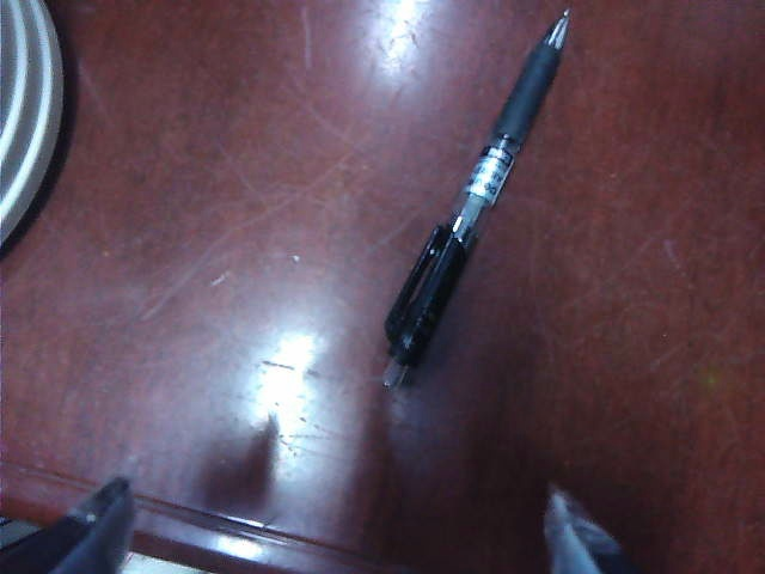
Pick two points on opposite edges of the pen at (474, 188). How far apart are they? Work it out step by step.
True size ≈ 14.3 cm
Edges: (383, 380), (553, 24)
Apparent size = √((553 − 383)² + (380 − 24)²) = 395 px
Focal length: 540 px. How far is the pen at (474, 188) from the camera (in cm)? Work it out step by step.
Depth = focal length × true size / apparent size = 540 × 14.3 / 395 = 19.5 cm
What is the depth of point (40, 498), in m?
0.171
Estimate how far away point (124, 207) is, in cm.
18.7
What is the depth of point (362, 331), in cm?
18.3
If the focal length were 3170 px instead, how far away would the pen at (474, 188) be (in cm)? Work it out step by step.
Depth = focal length × true size / apparent size = 3170 × 14.3 / 395 = 114.8 cm
